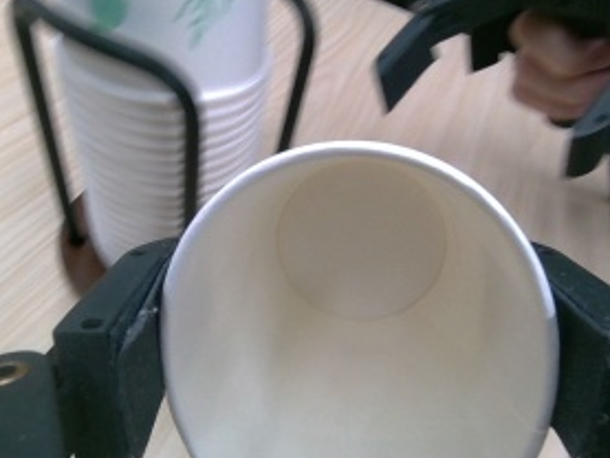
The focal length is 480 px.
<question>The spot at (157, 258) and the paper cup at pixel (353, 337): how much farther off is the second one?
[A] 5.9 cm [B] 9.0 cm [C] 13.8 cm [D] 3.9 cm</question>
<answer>[D] 3.9 cm</answer>
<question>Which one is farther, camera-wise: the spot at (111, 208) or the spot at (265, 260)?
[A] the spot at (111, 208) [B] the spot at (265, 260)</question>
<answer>[A] the spot at (111, 208)</answer>
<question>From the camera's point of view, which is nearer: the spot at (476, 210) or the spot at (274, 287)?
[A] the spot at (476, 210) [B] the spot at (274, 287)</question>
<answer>[A] the spot at (476, 210)</answer>
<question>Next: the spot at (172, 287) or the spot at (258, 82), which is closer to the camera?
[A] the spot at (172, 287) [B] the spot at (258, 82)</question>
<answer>[A] the spot at (172, 287)</answer>
